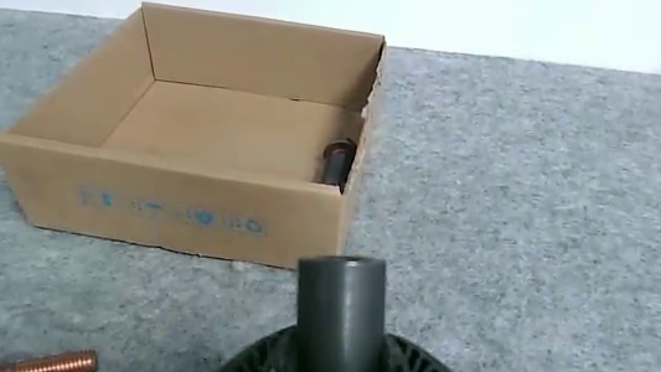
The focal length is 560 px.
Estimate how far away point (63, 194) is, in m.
0.249
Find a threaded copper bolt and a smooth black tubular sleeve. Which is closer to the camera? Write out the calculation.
Threaded copper bolt: pixel (72, 363), depth ~ 21.5 cm
Smooth black tubular sleeve: pixel (342, 288), depth ~ 11.9 cm
Depths: 11.9 < 21.5
Closer: smooth black tubular sleeve
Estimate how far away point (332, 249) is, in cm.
25.0
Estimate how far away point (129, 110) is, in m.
0.341
